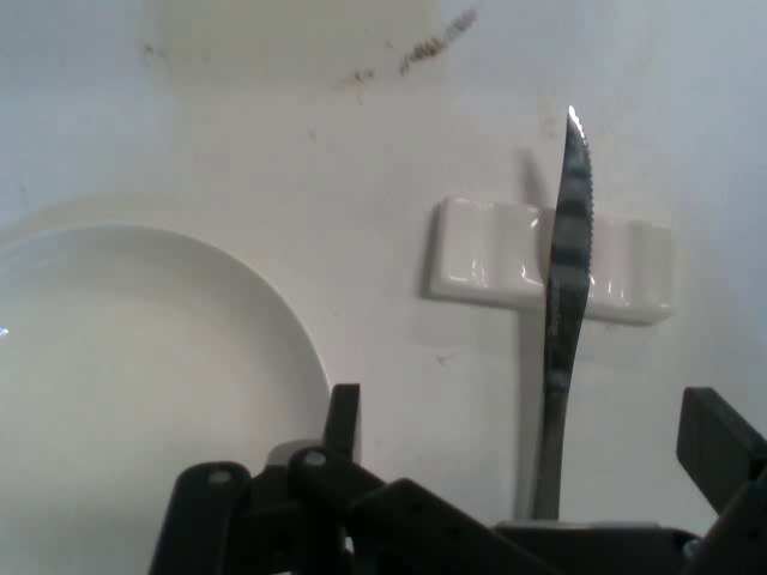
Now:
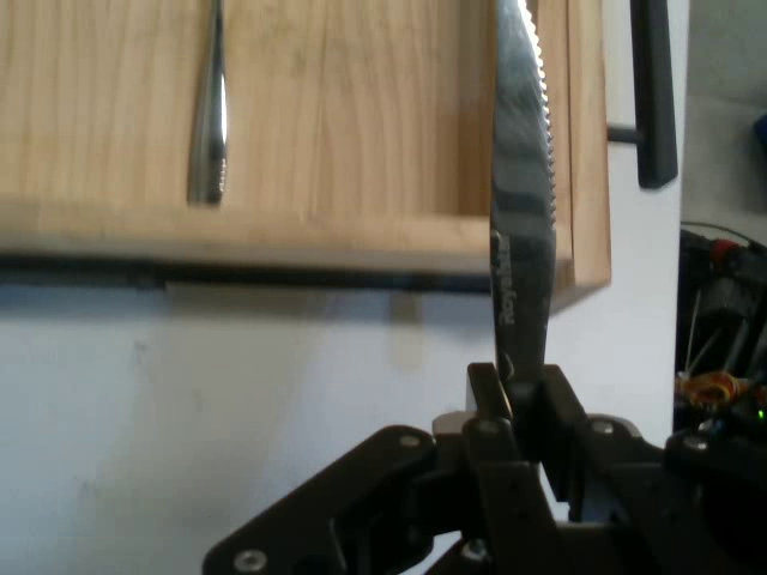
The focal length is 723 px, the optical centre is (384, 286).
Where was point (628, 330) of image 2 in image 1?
out of view
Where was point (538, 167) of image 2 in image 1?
moved
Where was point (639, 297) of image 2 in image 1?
out of view
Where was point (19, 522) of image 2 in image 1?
[71, 77]
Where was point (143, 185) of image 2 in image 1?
out of view
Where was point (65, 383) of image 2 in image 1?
out of view
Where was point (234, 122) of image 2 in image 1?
out of view
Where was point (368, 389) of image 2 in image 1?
out of view
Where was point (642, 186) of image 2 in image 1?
out of view
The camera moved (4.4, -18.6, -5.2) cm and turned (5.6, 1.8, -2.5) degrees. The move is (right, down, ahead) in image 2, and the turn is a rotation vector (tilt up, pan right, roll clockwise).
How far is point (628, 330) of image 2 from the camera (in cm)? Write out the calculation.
Same point in image 1: out of view, so can't triangulate
Depth ≈ 42.6 cm
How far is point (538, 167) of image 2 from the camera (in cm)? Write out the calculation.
Same point in image 1: it moved, so can't triangulate
Depth ≈ 16.7 cm
